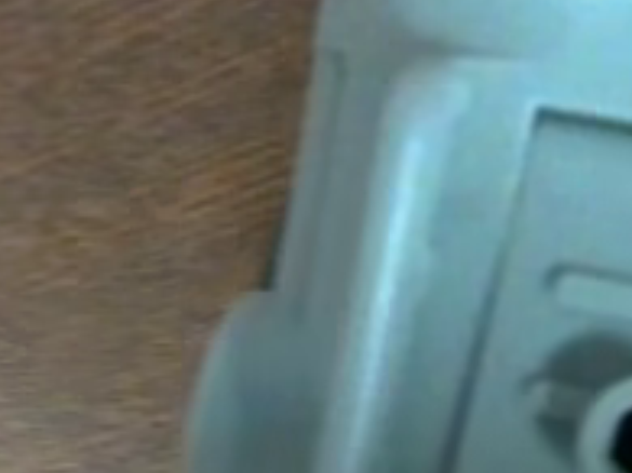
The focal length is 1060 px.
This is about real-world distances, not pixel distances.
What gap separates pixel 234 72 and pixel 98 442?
0.05m

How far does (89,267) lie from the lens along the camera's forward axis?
130 millimetres

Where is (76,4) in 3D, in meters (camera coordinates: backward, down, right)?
(-0.127, -0.026, -0.027)

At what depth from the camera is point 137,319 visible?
0.13m

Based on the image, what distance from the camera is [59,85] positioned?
129 millimetres

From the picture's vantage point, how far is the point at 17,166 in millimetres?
131

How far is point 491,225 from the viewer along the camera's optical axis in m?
0.07

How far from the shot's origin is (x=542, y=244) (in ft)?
0.22

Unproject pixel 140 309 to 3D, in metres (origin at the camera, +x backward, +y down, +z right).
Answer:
(-0.129, 0.009, -0.021)

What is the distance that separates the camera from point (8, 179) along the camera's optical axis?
0.431 ft

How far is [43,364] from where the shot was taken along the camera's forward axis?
132mm

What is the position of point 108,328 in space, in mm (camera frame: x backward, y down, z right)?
(-130, 12, -25)

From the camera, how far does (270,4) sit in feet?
0.40
